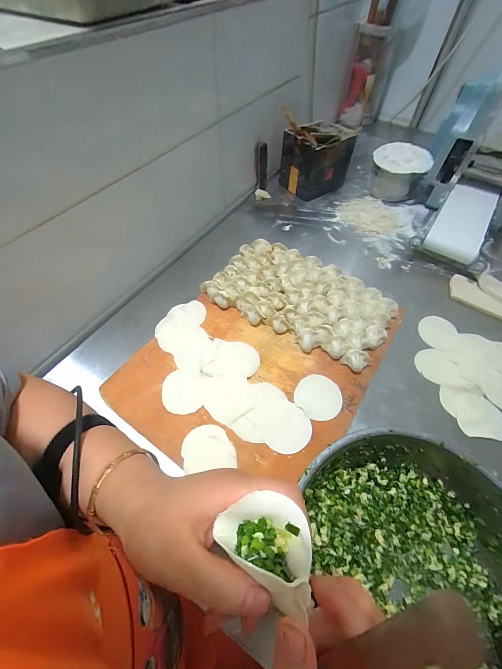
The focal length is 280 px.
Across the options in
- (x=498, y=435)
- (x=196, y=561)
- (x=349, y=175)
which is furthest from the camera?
(x=349, y=175)

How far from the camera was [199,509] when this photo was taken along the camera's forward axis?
0.17m

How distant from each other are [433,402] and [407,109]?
44.91 inches

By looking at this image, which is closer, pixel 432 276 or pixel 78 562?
pixel 78 562

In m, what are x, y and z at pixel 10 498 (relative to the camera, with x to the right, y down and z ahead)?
(-0.146, 0.100, 0.173)

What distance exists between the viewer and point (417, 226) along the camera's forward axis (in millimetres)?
729

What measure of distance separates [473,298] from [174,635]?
76.7cm

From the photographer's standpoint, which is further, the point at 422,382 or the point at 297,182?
the point at 297,182

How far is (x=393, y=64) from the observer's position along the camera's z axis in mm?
937

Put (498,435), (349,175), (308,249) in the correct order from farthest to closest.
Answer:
(349,175) > (308,249) > (498,435)

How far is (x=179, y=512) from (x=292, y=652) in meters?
0.09

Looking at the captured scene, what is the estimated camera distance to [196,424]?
0.44 meters

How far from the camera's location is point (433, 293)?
60.3 cm

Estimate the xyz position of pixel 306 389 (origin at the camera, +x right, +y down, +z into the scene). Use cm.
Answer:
(9.2, 9.2, 46.8)

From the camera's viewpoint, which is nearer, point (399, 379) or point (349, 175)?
point (399, 379)

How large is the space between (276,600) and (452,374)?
0.49 m

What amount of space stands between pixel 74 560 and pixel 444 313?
66.7cm

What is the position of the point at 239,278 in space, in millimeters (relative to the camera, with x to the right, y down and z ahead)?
(-23, -112, 569)

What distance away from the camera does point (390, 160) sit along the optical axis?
0.74 meters

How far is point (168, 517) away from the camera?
0.568ft

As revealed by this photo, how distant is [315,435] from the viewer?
427 mm

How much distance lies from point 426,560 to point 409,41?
1.35m

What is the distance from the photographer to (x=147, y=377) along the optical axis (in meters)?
0.48
